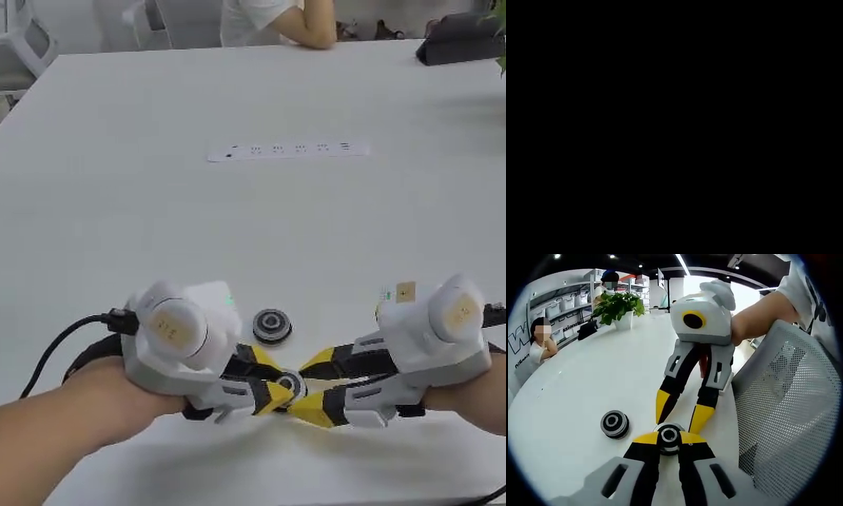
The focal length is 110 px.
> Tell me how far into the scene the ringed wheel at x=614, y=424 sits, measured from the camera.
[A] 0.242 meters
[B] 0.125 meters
B
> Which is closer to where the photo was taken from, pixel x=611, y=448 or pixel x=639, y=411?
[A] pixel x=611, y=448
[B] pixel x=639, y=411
A
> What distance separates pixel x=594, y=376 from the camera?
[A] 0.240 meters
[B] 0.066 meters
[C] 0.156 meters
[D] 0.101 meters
A
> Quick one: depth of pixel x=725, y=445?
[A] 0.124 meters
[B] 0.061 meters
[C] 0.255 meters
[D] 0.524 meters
A
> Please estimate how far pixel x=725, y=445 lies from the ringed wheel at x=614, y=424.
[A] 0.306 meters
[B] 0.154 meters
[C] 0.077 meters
B
